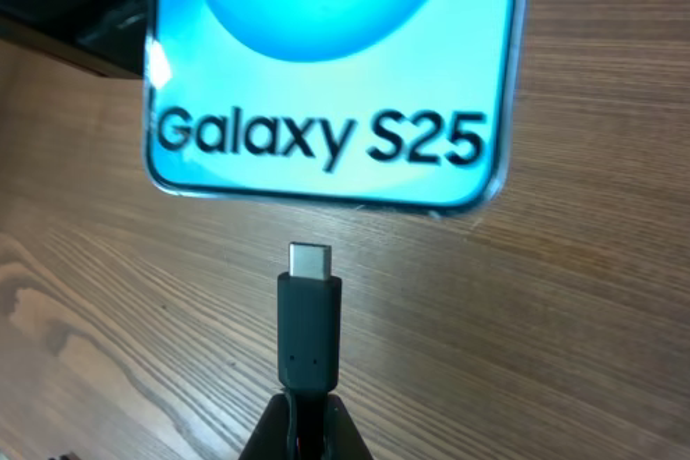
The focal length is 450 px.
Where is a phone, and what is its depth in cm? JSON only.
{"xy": [332, 102], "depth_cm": 8.1}
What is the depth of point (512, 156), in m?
0.319
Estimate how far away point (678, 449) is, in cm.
24.8
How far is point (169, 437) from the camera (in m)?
0.424
